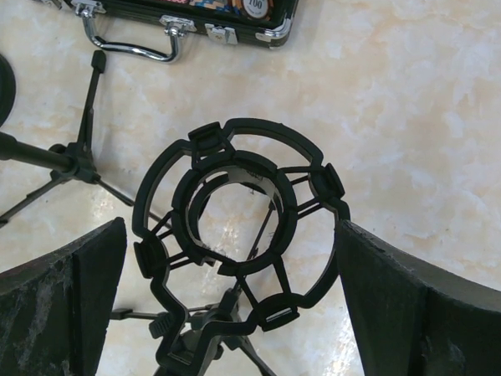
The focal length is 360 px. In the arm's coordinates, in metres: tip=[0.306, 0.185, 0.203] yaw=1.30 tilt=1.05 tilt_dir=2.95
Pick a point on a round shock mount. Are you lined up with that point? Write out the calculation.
Round shock mount: pixel (245, 168)
Spot straight below the gripper: (260, 236)
Error right in the image ~ 0.004 m
Error up in the image ~ 0.029 m
Image right, in the arm's axes = (cos(yaw), sin(yaw)) = (cos(1.30), sin(1.30)) = (0.267, 0.964)
Image up, in the arm's axes = (-sin(yaw), cos(yaw)) = (-0.964, 0.267)
Move = error right * image right + error up * image up = 0.004 * (0.267, 0.964) + 0.029 * (-0.964, 0.267) = (-0.027, 0.012) m
Goal = tip + move = (0.306, 0.185) + (-0.027, 0.012) = (0.279, 0.197) m
Distance to move = sqrt((-0.027)**2 + 0.012**2) = 0.030 m
Lined up (within 0.02 m)? 0.030 >= 0.02, so no
